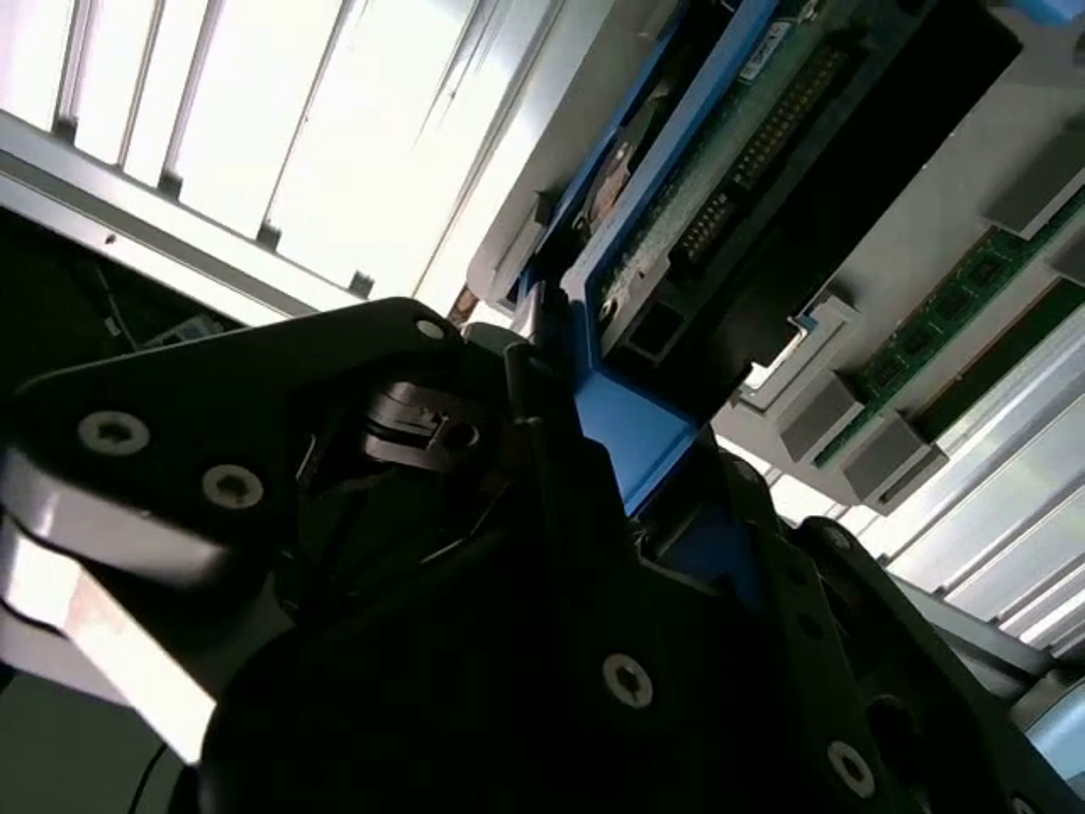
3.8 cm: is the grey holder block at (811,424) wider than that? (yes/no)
No.

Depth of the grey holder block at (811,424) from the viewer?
0.272 m.

